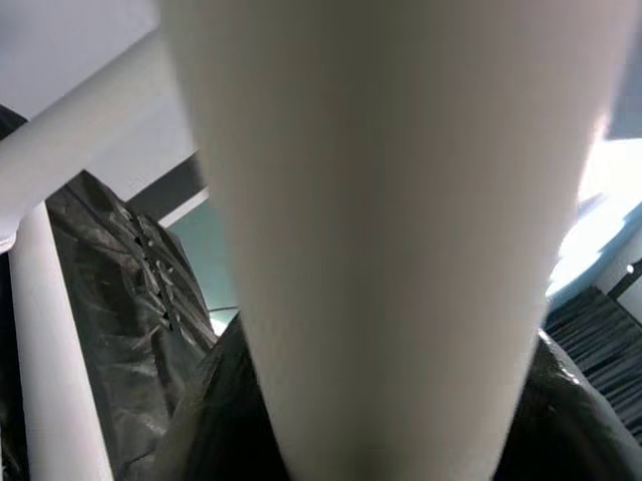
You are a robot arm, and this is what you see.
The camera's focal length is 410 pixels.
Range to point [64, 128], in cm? 21.3
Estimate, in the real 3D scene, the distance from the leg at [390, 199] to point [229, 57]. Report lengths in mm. 22
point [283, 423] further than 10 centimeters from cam No
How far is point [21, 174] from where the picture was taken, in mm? 215
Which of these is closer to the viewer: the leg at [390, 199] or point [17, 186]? leg at [390, 199]
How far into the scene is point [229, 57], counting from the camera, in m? 0.040
